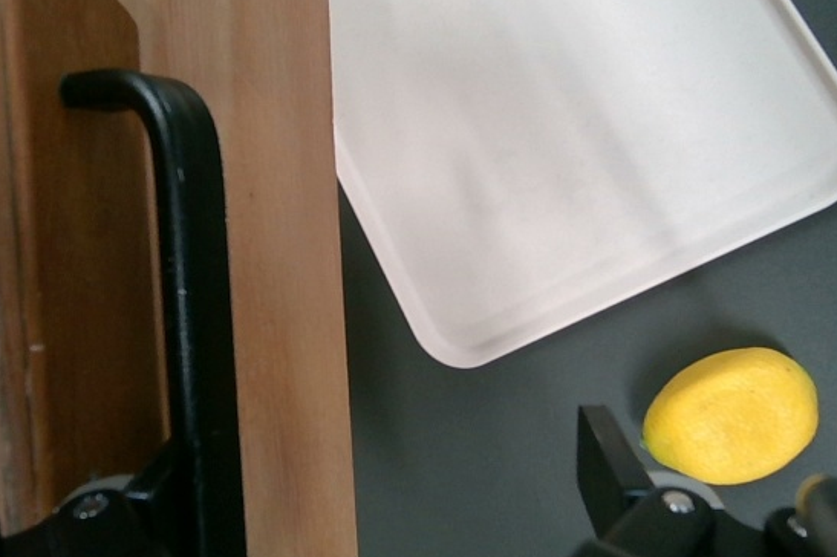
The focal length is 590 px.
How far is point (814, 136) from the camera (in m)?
0.287
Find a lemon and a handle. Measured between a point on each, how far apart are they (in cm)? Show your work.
Lemon: at (732, 413), depth: about 27.4 cm
Handle: at (193, 303), depth: about 11.7 cm
Gap in the image plane: about 20.2 cm
Depth gap = 27.4 - 11.7 = 15.7 cm
Total distance = sqrt(gap in the image plane^2 + depth gap^2) = sqrt(20.2^2 + 15.7^2) = 25.6 cm
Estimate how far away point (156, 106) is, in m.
0.120
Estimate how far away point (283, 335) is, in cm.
18.2
